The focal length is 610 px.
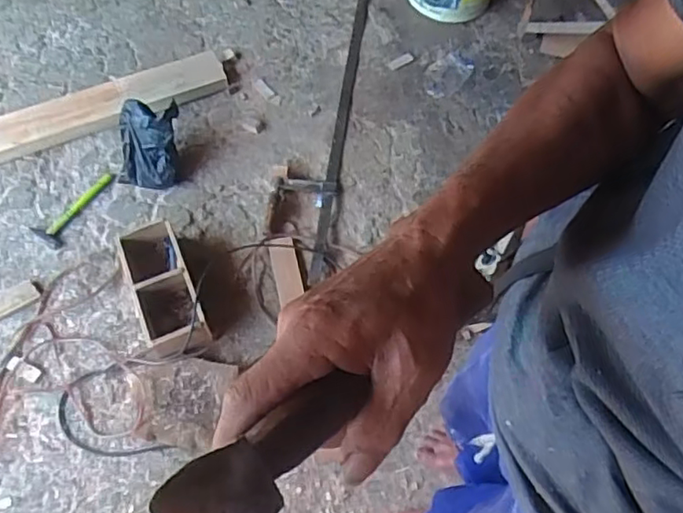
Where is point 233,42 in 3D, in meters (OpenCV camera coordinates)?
(-0.314, -0.625, 1.794)

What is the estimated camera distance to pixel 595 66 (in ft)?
1.197

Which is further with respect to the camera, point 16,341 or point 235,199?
point 235,199

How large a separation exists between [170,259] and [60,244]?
0.291m

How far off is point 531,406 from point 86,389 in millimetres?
1146

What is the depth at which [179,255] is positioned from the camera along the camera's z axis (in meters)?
1.398

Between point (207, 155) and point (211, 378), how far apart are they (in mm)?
610

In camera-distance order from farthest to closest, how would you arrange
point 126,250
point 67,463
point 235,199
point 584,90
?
point 235,199
point 126,250
point 67,463
point 584,90

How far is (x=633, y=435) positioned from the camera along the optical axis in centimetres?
34.3

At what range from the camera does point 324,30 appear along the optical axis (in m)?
1.828

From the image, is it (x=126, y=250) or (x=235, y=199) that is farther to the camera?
(x=235, y=199)

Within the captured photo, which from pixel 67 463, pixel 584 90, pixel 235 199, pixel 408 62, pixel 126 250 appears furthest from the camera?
pixel 408 62

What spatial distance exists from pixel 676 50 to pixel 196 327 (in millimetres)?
1126

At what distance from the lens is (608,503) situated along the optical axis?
1.272 feet

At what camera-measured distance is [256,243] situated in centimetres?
149.4

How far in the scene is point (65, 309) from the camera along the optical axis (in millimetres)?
1404

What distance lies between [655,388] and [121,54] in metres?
1.782

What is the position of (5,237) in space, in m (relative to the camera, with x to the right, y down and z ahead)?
(-0.799, -0.047, 1.484)

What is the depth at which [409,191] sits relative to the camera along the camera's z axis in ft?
5.114

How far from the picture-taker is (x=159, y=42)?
1795mm

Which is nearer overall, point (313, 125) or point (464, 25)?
point (313, 125)

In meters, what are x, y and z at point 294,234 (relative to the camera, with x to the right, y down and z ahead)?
(-0.113, -0.055, 1.489)

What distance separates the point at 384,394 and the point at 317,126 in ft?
4.738
